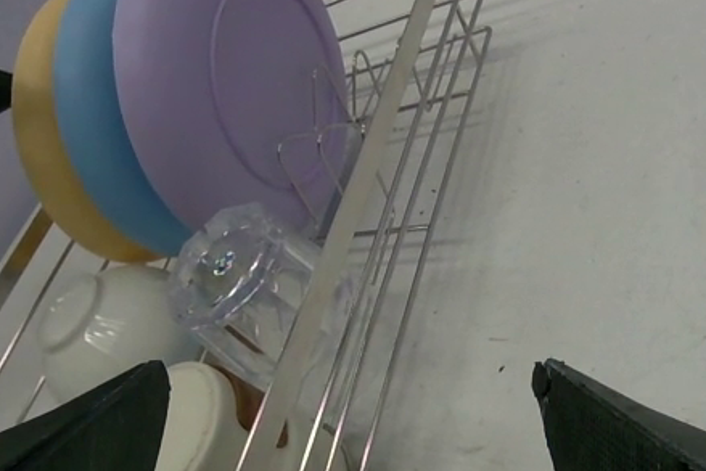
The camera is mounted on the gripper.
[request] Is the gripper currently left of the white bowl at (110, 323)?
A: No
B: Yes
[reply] A
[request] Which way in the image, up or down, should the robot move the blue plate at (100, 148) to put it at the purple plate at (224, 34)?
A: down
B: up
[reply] B
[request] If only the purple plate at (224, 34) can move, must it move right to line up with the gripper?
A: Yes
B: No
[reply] A
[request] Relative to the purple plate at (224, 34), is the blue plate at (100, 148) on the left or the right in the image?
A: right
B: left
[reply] B
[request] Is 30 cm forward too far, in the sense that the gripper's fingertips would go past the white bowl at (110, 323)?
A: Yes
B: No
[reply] A
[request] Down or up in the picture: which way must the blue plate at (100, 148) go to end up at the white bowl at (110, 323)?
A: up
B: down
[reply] B
